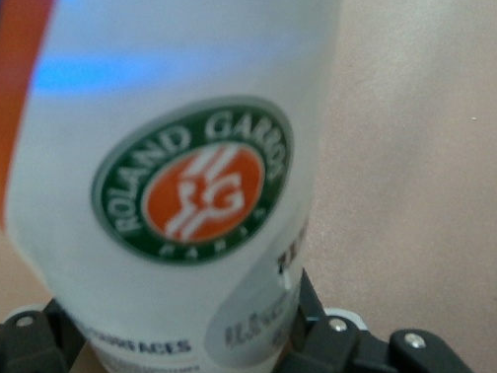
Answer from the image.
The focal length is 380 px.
* **the round green-orange logo at x=188, y=188 distance (gripper tips):** 4 inches.
